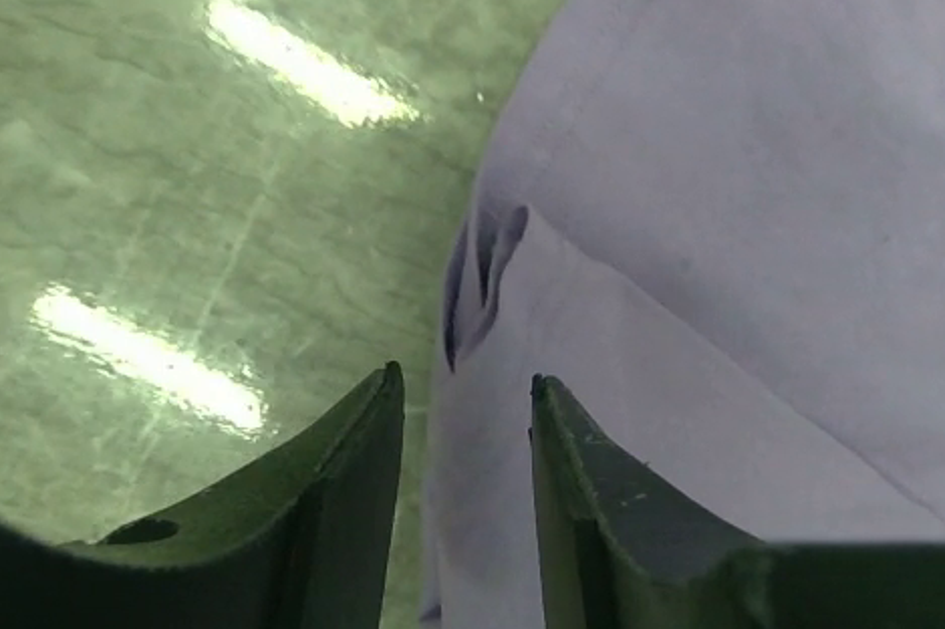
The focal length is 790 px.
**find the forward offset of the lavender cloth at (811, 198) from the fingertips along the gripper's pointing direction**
7.6 centimeters

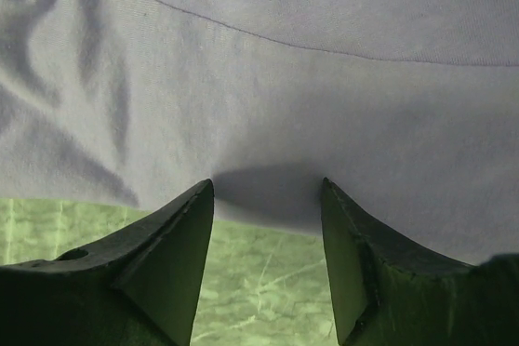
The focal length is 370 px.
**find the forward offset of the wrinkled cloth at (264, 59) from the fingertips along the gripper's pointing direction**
2.9 centimeters

